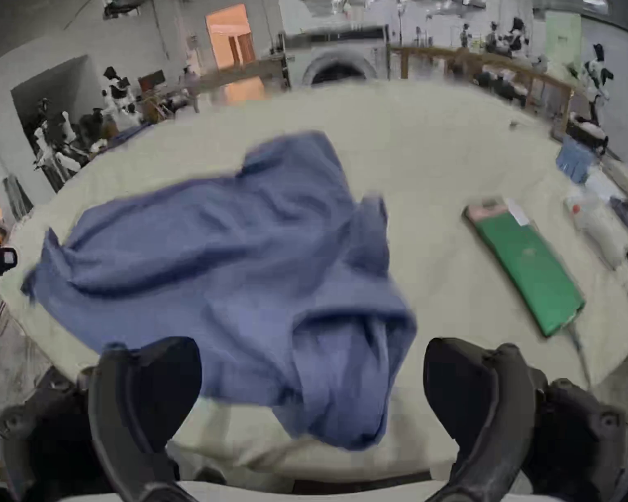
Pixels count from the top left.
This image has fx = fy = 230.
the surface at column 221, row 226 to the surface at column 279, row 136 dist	29.1cm
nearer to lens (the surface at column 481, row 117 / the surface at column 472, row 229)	The surface at column 472, row 229
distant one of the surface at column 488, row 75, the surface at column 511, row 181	The surface at column 488, row 75
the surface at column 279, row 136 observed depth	43.6cm
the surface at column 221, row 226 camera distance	23.5cm
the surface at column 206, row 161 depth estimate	41.0cm
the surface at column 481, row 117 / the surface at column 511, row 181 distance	33.3cm
